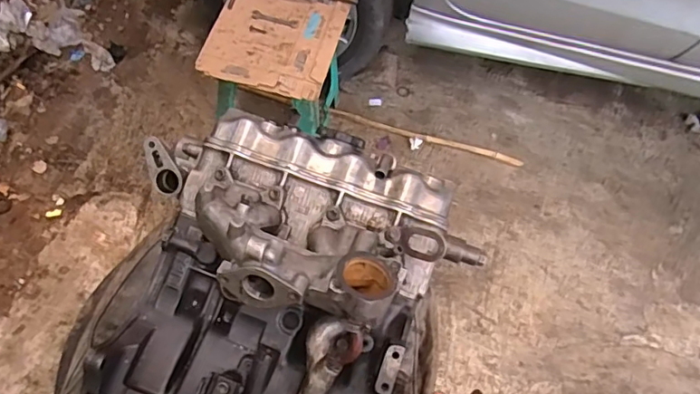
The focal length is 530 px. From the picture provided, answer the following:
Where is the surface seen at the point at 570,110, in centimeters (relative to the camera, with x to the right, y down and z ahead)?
(69.7, -27.5, 177.7)

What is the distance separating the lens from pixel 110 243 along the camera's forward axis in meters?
1.396

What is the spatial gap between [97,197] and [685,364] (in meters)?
1.597

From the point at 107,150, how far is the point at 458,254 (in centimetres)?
120.3

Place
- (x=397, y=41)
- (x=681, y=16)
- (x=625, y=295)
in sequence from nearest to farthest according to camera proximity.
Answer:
(x=681, y=16)
(x=625, y=295)
(x=397, y=41)

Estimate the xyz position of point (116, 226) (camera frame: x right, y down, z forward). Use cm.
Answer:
(-64.8, 8.3, 141.8)

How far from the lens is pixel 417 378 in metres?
0.823

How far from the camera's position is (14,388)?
117.6 cm

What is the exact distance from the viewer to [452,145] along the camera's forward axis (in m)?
1.670

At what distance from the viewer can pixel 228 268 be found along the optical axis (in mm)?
530

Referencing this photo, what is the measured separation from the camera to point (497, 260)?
1.506m

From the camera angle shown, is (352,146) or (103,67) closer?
(352,146)

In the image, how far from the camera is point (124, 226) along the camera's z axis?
142.2 cm

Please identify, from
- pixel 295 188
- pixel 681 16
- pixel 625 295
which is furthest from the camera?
pixel 625 295

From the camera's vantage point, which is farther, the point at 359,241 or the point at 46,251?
the point at 46,251

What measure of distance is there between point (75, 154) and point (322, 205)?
3.732 ft

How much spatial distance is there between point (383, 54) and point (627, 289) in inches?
37.65

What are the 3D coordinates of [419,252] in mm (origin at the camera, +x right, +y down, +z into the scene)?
(77, 63, 611)

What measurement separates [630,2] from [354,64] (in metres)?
0.703

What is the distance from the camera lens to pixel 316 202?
63.7 centimetres

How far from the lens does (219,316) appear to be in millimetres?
630

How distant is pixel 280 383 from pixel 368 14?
1115 millimetres

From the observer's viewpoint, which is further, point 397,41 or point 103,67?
point 397,41
